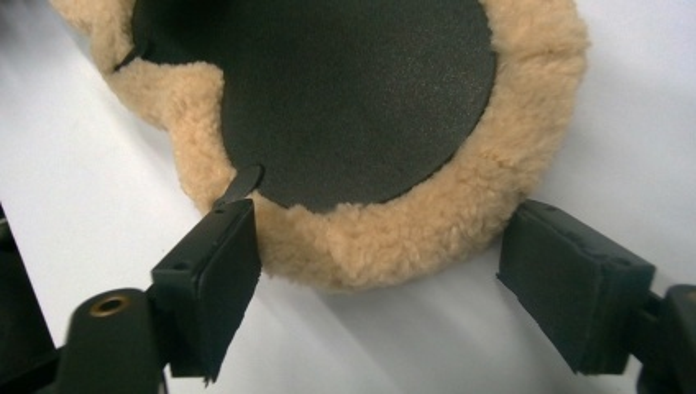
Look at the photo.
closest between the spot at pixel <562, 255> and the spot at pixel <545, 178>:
the spot at pixel <562, 255>
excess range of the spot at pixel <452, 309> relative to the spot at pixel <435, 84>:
2 centimeters
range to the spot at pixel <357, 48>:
10 centimeters
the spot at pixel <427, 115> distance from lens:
9 centimeters
